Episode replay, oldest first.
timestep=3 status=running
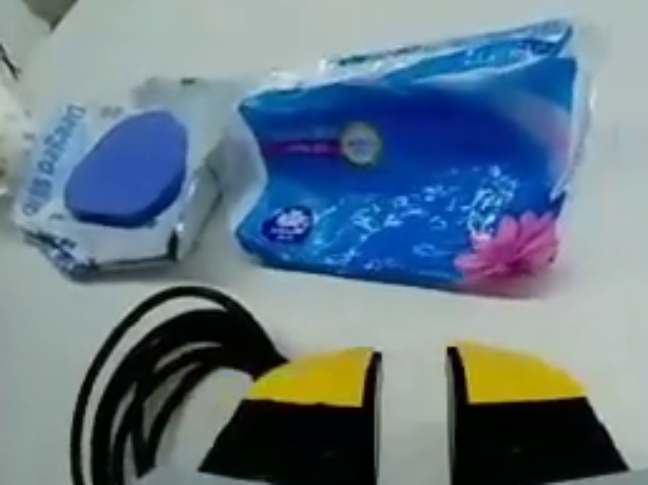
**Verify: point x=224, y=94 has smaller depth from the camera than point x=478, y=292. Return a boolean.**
False

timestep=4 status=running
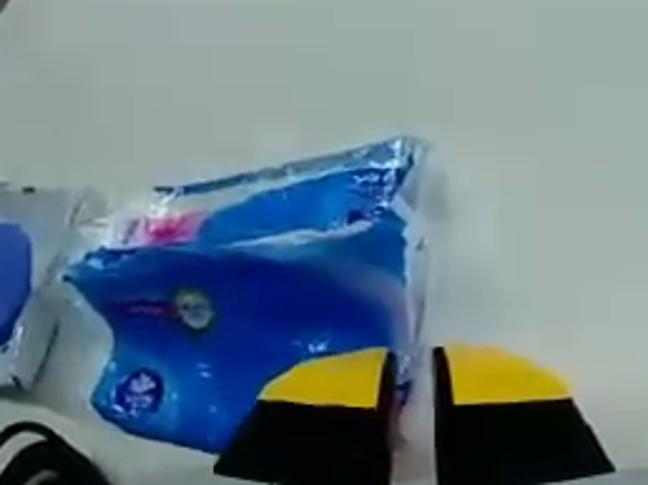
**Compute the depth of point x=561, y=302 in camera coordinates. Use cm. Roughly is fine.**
About 16 centimetres.

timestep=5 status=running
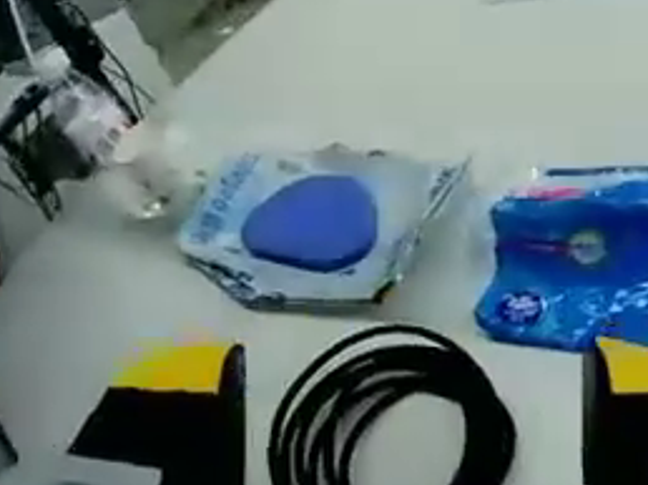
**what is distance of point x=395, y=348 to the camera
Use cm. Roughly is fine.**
Roughly 25 centimetres from the viewpoint.

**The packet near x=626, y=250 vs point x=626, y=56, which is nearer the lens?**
The packet near x=626, y=250 is nearer the lens.

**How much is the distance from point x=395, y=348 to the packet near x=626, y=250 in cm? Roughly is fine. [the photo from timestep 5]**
approx 12 centimetres

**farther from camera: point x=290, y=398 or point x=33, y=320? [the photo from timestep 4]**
Point x=33, y=320 is deeper.

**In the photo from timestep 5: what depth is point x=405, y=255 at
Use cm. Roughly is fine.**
Somewhere near 29 centimetres.

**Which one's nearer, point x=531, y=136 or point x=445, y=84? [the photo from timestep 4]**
That's point x=531, y=136.

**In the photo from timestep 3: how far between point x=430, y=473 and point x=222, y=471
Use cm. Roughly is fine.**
I'd say 9 centimetres.

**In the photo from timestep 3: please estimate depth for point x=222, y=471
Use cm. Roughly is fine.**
Around 8 centimetres.

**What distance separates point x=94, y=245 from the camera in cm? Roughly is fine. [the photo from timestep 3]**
28 centimetres, roughly.

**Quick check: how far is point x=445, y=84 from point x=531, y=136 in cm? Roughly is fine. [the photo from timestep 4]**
Around 5 centimetres.

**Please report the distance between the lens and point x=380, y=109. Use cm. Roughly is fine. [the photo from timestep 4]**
Its depth is about 24 centimetres.

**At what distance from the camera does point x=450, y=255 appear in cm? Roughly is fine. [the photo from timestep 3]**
Close to 17 centimetres.

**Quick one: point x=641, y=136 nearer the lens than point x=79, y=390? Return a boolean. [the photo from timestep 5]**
True

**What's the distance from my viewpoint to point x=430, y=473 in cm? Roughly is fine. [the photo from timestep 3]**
It's about 14 centimetres away.

